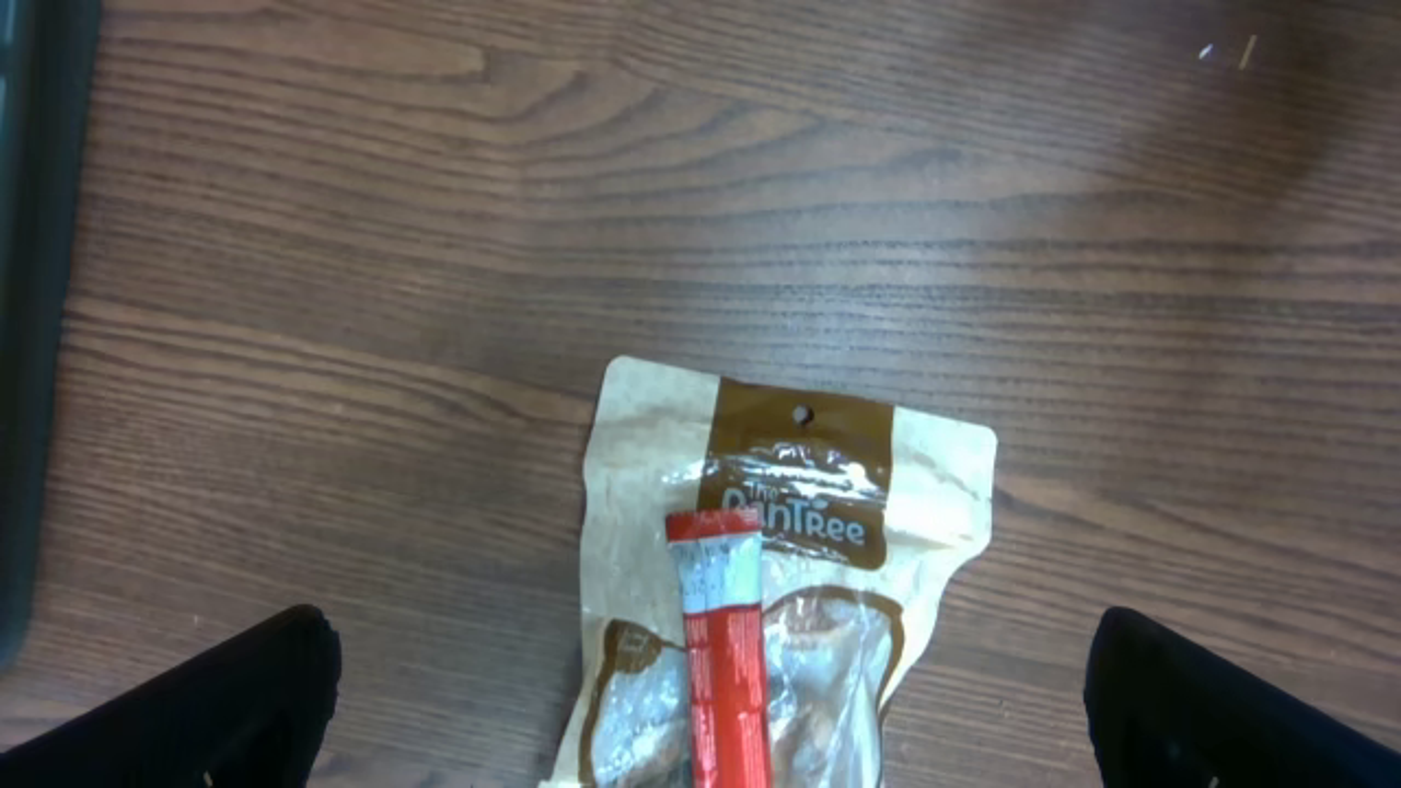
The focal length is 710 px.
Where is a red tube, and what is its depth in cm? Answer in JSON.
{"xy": [716, 539], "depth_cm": 25.0}
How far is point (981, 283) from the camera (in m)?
0.277
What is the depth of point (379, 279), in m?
0.272
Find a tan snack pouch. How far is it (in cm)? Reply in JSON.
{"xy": [863, 473], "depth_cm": 26.6}
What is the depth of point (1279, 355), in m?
0.281
